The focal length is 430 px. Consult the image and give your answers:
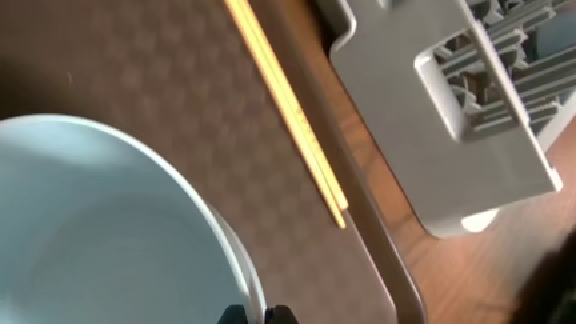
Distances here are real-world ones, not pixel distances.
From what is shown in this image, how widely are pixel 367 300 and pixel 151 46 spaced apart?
0.680ft

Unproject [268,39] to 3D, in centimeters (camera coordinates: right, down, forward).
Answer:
(-1.3, -8.0, 28.7)

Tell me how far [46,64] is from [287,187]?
0.149 meters

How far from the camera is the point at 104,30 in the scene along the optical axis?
230 millimetres

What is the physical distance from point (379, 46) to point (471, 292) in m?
0.208

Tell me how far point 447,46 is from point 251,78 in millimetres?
126

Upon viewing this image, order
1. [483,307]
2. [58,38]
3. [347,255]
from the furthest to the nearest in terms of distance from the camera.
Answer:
1. [483,307]
2. [347,255]
3. [58,38]

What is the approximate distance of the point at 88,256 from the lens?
14.2 centimetres

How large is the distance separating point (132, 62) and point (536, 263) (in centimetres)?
38.6

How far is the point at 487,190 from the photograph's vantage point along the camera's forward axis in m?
0.285

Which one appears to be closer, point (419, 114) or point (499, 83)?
point (499, 83)

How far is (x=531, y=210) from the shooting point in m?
0.421

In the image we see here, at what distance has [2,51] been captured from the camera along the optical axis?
0.199m

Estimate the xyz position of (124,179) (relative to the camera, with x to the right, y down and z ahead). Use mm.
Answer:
(-52, 5, 134)

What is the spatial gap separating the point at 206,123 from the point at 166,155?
32 mm

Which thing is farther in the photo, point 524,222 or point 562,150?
point 562,150

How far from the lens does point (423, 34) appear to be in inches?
10.44

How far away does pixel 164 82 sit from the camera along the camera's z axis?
0.795 feet

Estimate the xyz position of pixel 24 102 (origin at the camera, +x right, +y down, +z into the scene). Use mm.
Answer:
(-126, -29, 199)

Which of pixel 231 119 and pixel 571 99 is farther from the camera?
pixel 571 99

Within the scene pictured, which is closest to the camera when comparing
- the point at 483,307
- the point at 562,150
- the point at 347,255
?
the point at 347,255

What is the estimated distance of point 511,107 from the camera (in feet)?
0.832

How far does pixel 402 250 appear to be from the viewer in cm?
31.8
